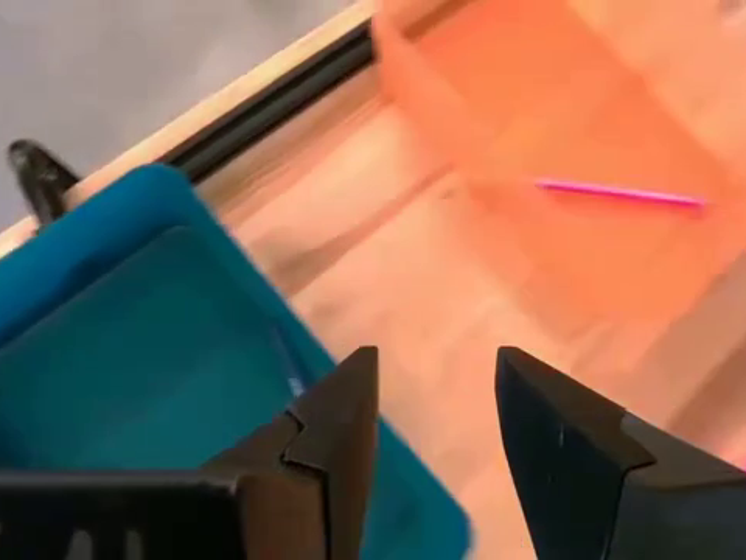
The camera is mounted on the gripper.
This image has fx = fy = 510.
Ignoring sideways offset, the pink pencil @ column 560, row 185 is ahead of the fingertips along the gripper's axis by 26 cm.
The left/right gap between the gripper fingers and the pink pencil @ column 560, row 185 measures 10 cm right.
